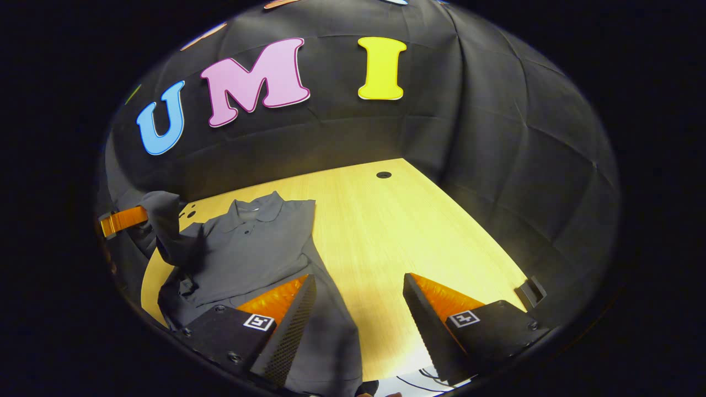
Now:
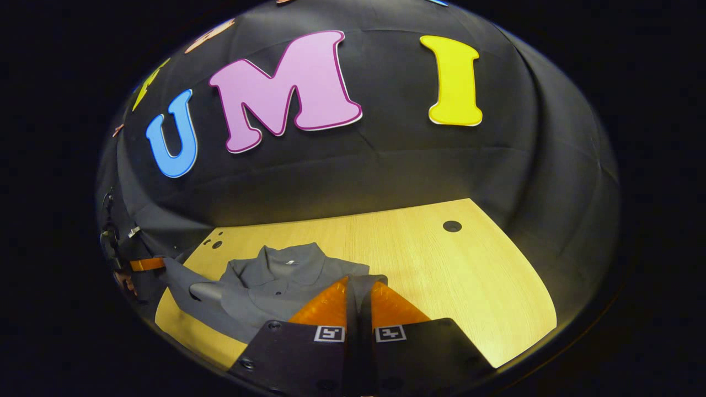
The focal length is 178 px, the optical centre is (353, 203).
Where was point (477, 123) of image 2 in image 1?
[398, 98]
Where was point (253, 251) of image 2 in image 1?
[225, 209]
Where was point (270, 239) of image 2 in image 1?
[239, 197]
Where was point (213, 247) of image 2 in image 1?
[187, 217]
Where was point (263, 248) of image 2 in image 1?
[234, 202]
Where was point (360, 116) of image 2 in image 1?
[309, 96]
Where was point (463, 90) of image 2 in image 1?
[387, 75]
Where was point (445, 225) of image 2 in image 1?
[378, 174]
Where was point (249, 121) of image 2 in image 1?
[229, 102]
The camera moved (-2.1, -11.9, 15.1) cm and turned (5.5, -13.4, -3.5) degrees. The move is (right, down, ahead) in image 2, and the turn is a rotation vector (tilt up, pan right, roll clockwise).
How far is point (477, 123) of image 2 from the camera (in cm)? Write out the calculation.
Same point in image 1: (398, 98)
Lens distortion: too large to triangulate
Estimated depth ≈ 34.4 cm
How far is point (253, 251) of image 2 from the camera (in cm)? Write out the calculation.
Same point in image 1: (225, 209)
Lens distortion: too large to triangulate
Estimated depth ≈ 49.4 cm
